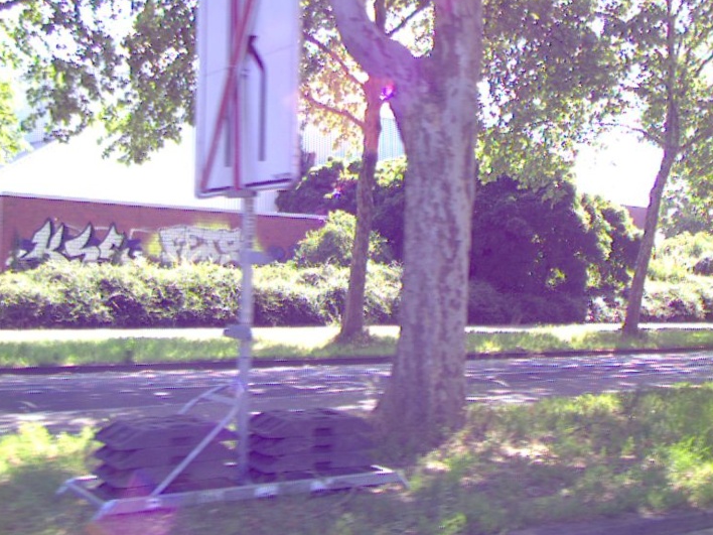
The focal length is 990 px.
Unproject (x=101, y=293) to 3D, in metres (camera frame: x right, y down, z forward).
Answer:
(-7.24, 0.72, 27.55)

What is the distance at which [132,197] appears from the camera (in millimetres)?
35189

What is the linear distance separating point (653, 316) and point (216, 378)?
84.5 feet

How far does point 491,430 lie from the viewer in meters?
8.11

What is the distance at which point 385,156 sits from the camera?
45615 millimetres

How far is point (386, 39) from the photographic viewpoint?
8.44 meters

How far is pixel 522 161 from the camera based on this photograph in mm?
32267

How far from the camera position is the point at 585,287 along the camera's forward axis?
41.0m

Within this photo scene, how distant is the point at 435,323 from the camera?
8.31 metres

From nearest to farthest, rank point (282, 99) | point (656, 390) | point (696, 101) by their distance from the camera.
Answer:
point (282, 99)
point (656, 390)
point (696, 101)

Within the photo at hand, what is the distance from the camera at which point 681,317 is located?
36.9 meters

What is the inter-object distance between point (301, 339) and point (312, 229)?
17178mm

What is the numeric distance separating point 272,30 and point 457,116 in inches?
108

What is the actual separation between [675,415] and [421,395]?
264cm

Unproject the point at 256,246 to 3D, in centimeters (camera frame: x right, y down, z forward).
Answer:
(-403, -81, 3931)

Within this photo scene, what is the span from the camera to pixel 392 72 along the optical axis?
8.43 m

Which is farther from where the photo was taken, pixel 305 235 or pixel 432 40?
pixel 305 235

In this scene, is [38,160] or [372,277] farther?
[38,160]

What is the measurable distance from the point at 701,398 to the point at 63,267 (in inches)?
830

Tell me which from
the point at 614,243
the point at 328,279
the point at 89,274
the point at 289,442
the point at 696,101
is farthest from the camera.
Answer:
the point at 614,243

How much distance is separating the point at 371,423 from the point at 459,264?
1557 mm

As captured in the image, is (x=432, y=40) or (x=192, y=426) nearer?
(x=192, y=426)

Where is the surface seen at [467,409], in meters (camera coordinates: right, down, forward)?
(0.92, 1.16, 8.44)
